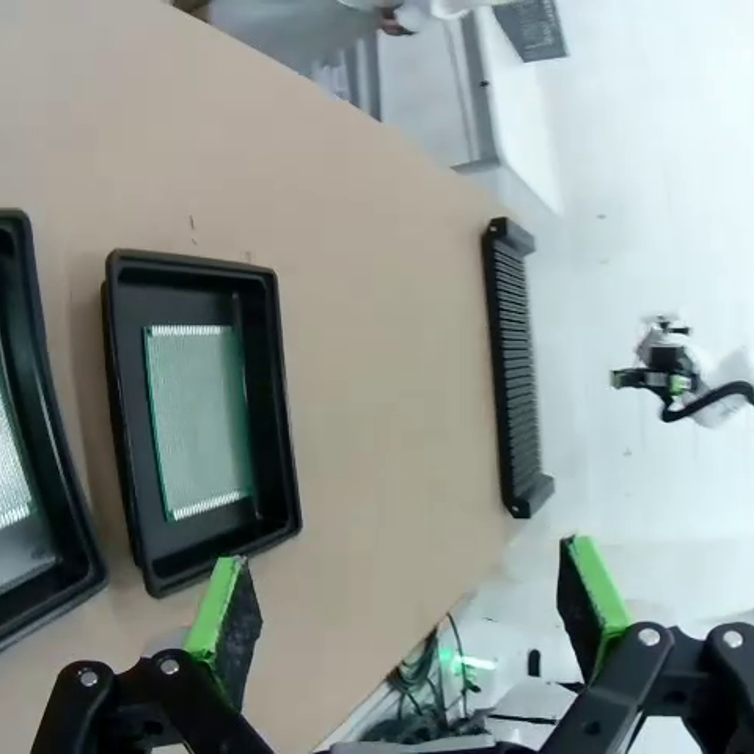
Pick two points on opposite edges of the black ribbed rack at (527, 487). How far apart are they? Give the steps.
True size ≈ 46.5 cm
Edges: (506, 219), (529, 515)
Apparent size = sqrt((529 - 506)^2 + (515 - 219)^2) = 297 px
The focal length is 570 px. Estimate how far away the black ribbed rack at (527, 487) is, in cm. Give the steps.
Depth = focal length * true size / apparent size = 570 * 46.5 / 297 = 89.2 cm
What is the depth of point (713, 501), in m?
1.813
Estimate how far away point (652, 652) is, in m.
0.087
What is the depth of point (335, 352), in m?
0.490
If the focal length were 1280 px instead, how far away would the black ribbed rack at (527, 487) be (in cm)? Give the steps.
Depth = focal length * true size / apparent size = 1280 * 46.5 / 297 = 200.4 cm
